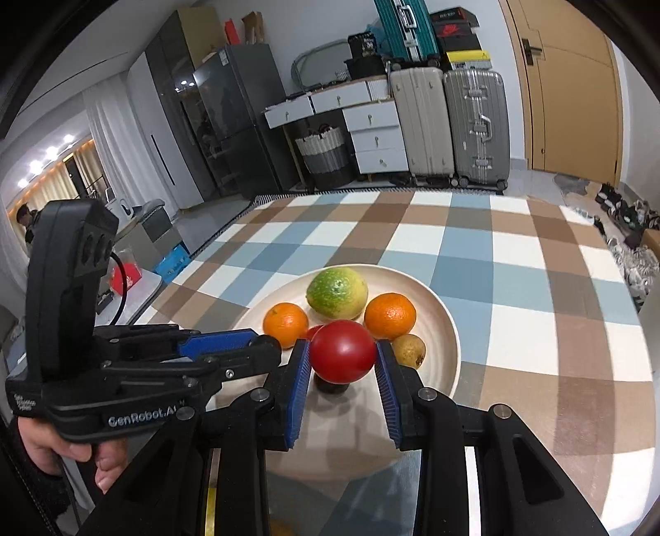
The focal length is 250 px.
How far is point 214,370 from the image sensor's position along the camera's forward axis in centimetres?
13.3

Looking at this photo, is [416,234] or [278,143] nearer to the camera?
[416,234]

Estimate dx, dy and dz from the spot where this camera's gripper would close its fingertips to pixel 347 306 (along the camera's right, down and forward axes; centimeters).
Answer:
(0.3, -1.8, 8.7)

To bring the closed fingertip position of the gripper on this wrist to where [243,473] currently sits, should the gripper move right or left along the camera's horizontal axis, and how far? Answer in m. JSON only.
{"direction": "left", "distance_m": 0.025}

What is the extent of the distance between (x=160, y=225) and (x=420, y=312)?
1.982m

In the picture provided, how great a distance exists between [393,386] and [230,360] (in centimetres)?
11.0

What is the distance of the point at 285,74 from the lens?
1.805 metres

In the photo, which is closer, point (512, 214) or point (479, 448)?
point (479, 448)

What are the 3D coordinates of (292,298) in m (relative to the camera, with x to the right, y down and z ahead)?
(-0.053, 0.014, 0.270)

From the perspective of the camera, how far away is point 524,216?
0.301m

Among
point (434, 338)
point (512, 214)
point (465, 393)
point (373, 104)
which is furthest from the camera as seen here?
point (373, 104)

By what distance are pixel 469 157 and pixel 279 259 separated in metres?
1.747

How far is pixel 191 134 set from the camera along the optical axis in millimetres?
2061

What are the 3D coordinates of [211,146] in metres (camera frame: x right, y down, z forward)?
(-1.388, -1.483, 2.146)

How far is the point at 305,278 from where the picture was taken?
0.888 ft

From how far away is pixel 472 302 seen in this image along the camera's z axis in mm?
222

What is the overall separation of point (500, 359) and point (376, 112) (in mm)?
1936

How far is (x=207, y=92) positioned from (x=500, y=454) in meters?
2.766

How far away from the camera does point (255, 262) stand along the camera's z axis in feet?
1.248

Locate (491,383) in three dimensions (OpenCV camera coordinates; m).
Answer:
(0.115, 0.076, 0.159)

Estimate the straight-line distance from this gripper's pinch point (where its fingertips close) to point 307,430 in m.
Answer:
0.088

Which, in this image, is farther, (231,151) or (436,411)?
(231,151)

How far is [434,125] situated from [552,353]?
1836 mm

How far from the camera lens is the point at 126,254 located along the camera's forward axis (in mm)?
727

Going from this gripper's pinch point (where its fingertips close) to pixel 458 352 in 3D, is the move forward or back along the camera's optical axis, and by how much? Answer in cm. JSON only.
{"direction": "forward", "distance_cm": 2.9}

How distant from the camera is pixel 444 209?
36.5 cm

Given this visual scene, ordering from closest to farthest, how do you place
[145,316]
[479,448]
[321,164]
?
1. [479,448]
2. [145,316]
3. [321,164]
